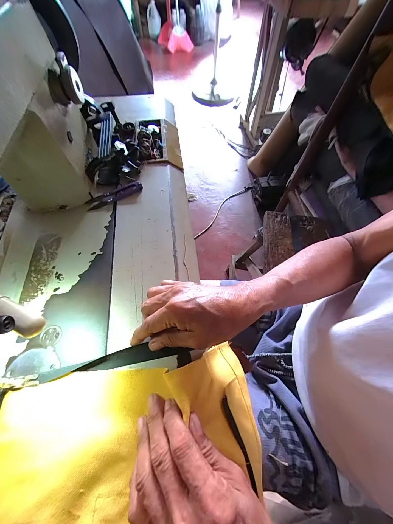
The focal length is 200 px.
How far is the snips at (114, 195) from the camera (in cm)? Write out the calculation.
Edge pixels: (86, 205), (141, 183)
Actual size ≈ 10.6 cm
Size in pixels = √((141 − 86)² + (205 − 183)²) = 59 px
Depth = focal length × actual size / size in pixels = 200 × 10.6 / 59 = 35.9 cm
